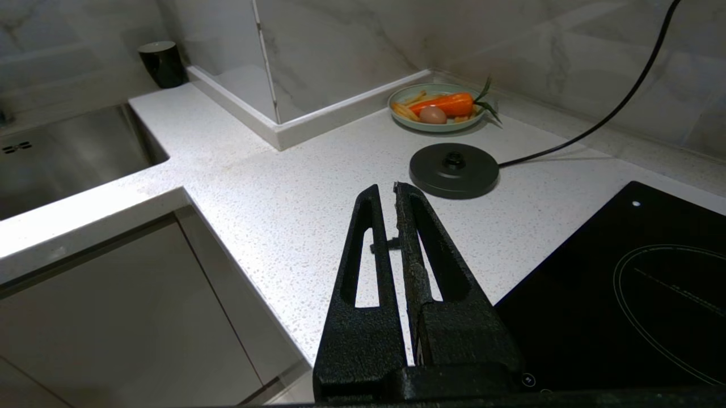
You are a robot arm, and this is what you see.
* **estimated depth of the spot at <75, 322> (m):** 0.622
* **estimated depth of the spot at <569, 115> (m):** 0.653
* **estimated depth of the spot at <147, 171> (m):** 0.649
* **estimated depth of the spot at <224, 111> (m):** 0.830
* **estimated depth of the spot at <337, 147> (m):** 0.679
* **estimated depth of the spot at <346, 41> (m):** 0.676
